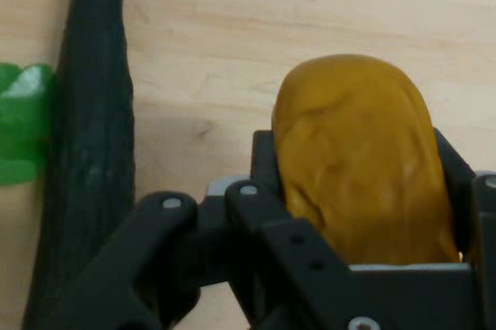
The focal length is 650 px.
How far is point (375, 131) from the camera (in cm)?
16.4
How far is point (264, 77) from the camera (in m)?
0.316
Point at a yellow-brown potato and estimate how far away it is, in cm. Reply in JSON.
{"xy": [354, 139], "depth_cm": 16.3}
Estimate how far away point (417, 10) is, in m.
0.353
